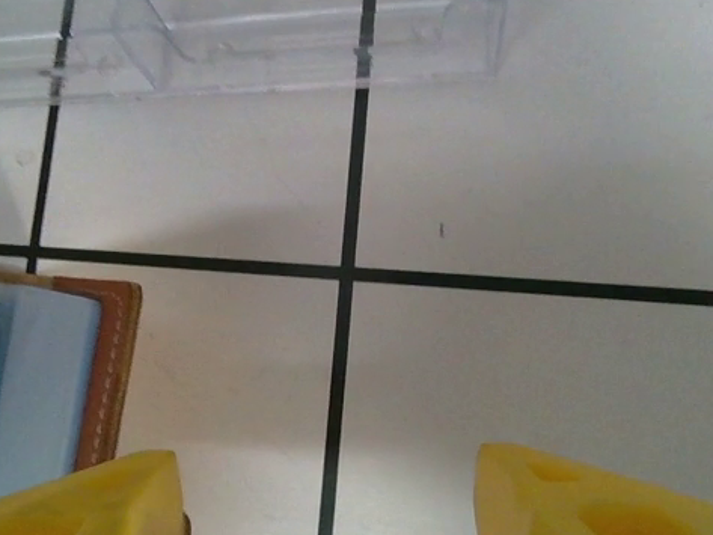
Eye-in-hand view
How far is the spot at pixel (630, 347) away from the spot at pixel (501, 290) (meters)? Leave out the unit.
0.034
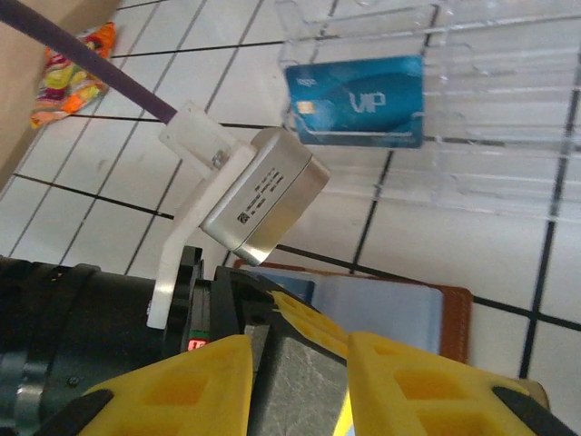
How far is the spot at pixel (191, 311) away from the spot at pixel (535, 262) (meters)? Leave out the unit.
0.177
